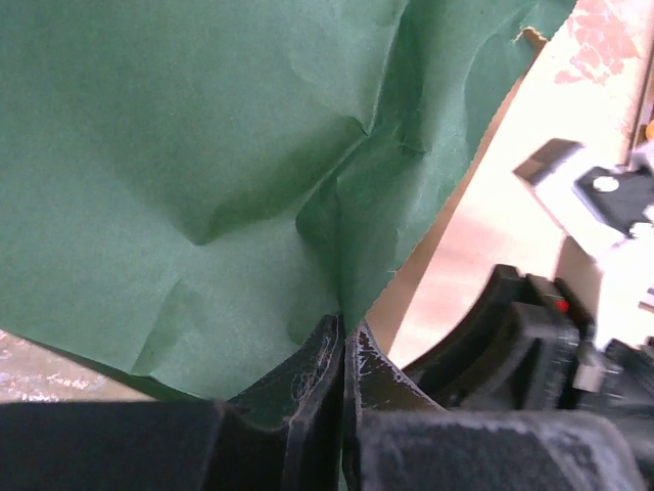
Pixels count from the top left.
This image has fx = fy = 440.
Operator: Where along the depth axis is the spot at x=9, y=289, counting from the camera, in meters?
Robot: Estimated at 0.169 metres.
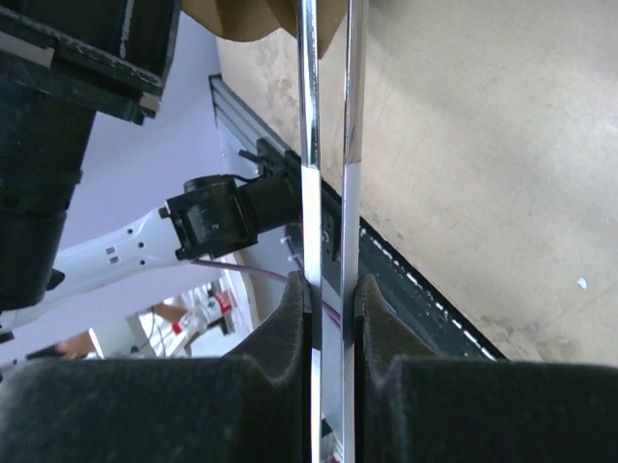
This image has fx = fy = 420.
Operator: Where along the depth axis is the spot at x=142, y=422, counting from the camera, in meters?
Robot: Estimated at 0.033 metres.
